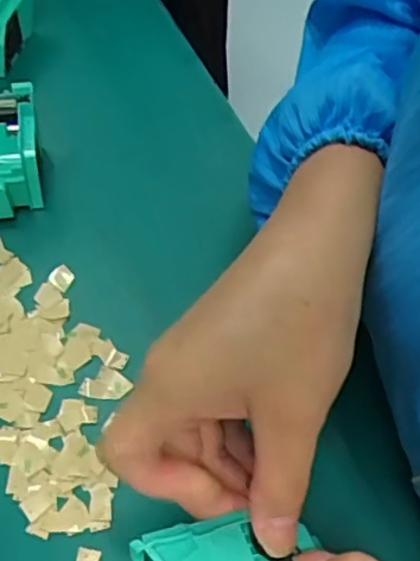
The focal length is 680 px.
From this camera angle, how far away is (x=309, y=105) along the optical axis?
314 millimetres

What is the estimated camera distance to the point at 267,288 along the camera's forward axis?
253mm

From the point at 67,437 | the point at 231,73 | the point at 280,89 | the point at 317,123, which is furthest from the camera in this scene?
the point at 280,89

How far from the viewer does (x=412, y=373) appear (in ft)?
0.875

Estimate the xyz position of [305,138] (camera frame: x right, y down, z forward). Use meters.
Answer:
(0.043, -0.064, 0.311)

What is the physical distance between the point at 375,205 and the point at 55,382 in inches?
7.82

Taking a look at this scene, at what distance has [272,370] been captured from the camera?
0.242m

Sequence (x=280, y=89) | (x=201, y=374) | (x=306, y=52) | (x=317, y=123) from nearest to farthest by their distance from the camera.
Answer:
1. (x=201, y=374)
2. (x=317, y=123)
3. (x=306, y=52)
4. (x=280, y=89)

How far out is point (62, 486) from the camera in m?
0.339

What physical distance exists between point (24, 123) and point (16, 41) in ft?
0.288

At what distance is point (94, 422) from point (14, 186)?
14.9 centimetres

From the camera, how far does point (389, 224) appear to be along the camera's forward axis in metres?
0.267

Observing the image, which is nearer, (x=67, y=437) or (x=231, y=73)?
(x=67, y=437)

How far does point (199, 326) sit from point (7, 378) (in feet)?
0.529

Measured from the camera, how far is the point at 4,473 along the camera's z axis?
13.45 inches

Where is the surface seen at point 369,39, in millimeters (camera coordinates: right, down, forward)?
(79, -118, 345)

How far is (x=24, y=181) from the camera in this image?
1.332 feet

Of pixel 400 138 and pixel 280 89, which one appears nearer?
pixel 400 138

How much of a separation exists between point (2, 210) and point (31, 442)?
145 mm

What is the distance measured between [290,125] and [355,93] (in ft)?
0.119

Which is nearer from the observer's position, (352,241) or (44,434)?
(352,241)

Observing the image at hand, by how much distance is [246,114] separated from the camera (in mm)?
1349

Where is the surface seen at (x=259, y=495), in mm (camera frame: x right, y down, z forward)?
(19, 81, 254)
